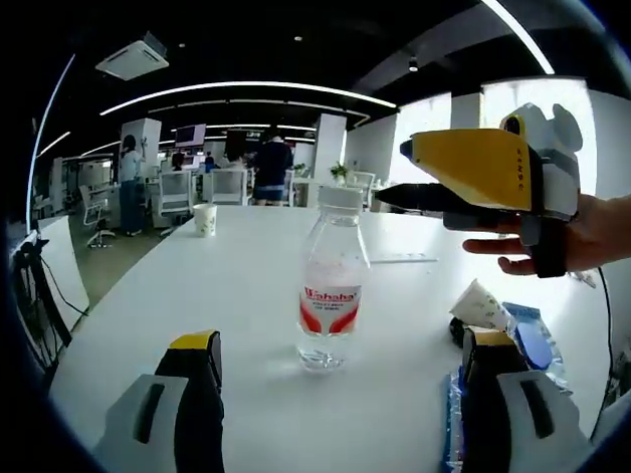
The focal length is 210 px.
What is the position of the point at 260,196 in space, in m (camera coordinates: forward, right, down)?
(2.585, -0.691, -0.503)

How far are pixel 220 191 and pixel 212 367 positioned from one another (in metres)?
2.602

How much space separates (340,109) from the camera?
4.665 m

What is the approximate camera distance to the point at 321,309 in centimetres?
15.3

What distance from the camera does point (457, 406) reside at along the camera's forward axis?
118 millimetres

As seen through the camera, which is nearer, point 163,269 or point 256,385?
point 256,385

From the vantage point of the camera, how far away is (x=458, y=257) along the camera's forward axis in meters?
0.537

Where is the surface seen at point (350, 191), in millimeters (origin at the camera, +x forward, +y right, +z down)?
(142, 23, -31)

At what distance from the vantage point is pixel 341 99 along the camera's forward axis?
14.336 feet

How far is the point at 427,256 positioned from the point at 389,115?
4.847 m

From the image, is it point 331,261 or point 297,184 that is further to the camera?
point 297,184

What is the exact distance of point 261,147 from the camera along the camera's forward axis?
245.3 centimetres

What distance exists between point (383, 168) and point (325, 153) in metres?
1.661

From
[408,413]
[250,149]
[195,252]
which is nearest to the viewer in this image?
[408,413]

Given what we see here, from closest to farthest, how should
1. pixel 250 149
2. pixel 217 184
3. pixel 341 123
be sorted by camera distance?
pixel 217 184 < pixel 250 149 < pixel 341 123

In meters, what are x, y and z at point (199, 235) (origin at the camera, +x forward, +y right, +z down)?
(0.520, -0.318, -0.005)

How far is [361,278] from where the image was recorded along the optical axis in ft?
0.508

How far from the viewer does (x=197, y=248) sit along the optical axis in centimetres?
45.3

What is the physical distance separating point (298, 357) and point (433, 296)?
26.7 centimetres

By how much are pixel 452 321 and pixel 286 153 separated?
2.546m

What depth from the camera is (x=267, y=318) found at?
26.0cm

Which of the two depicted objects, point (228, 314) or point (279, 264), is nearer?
point (228, 314)

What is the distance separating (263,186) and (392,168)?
2.901 metres
